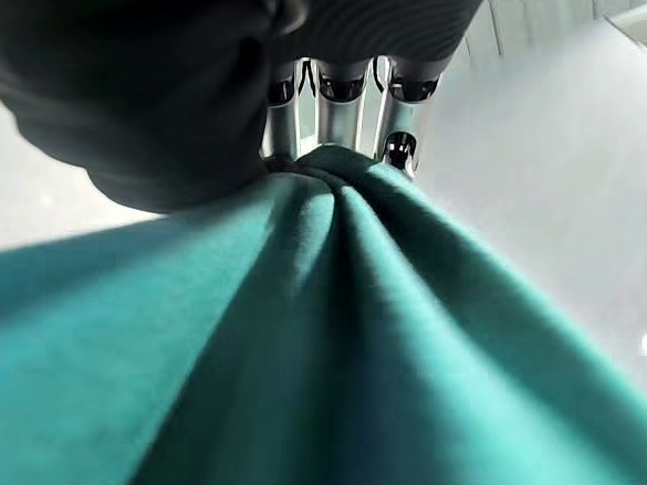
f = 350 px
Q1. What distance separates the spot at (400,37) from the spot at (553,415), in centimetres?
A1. 8.0 centimetres

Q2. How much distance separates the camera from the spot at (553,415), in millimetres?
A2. 50 millimetres

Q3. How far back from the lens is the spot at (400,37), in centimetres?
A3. 8.3 centimetres

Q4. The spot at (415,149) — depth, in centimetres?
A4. 13.4 centimetres

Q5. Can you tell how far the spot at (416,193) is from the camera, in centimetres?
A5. 9.5 centimetres

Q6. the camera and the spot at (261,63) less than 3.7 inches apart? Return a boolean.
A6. True

